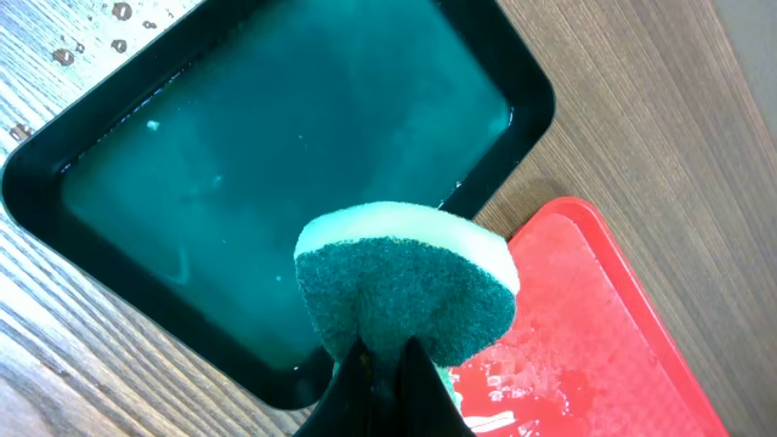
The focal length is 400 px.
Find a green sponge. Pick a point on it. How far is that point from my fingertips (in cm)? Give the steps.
Where the fingertips would meet: pixel (385, 359), depth ≈ 9.5 cm
Green sponge: pixel (408, 273), depth ≈ 7.7 cm
Forward = object depth − fingertip depth = 7.7 − 9.5 = -1.8 cm
Right of the fingertips ≈ 0.5 cm
Down from the fingertips ≈ -2.3 cm
Straight-line distance = √(forward² + right² + down²) = √((-1.8)² + 0.5² + (-2.3)²) = 3.0 cm
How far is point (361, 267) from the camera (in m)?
0.076
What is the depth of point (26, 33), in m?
0.194
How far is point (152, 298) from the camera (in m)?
0.207
